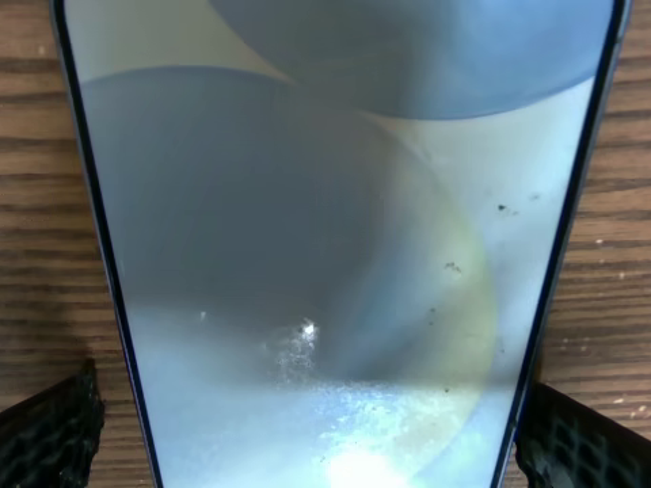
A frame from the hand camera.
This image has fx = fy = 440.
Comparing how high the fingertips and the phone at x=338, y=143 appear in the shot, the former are lower.
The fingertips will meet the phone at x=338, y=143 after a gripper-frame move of 1 centimeter right, 6 centimeters up and 0 centimeters back.
